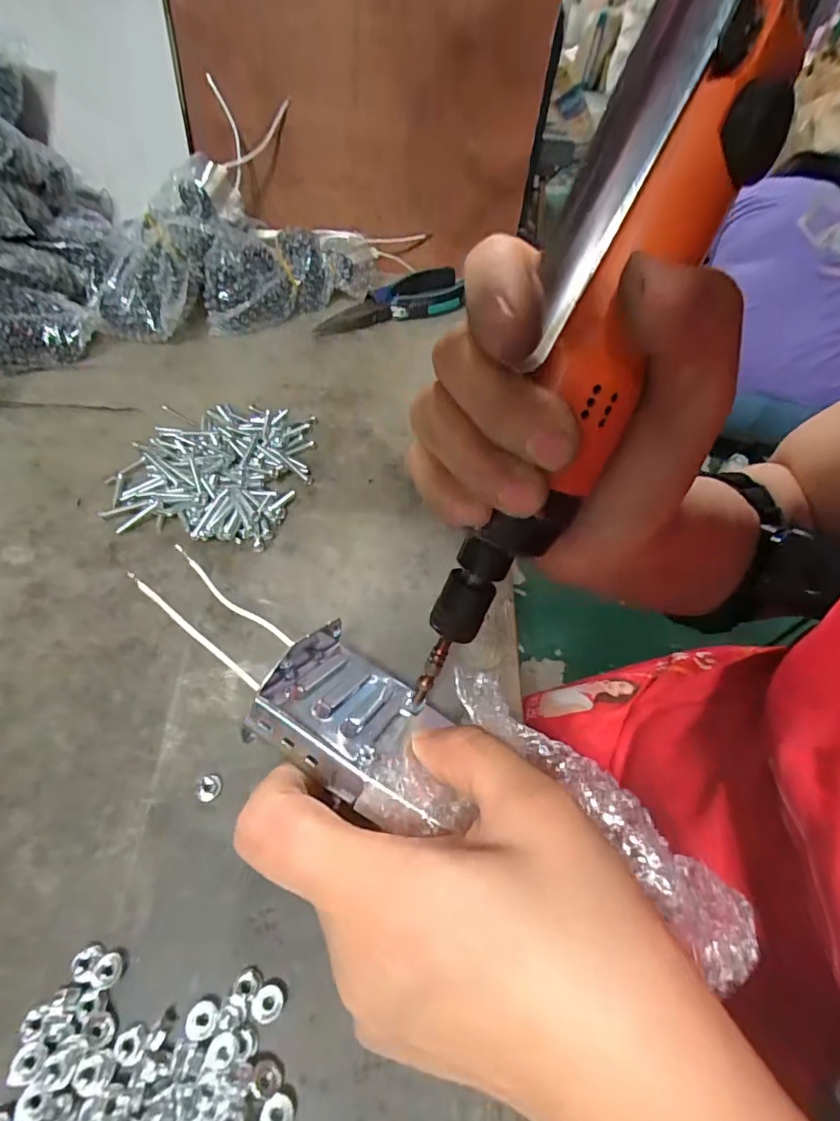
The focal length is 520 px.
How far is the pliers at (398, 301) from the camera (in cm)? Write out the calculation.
Edge pixels: (315, 326), (464, 300)
Real span parallel to the image plane ≈ 13.2 cm
Span in pixels = √((464 - 315)² + (326 - 300)²) = 151 px
Distance = focal length · real span / span in pixels = 520 · 13.2 / 151 = 45.5 cm
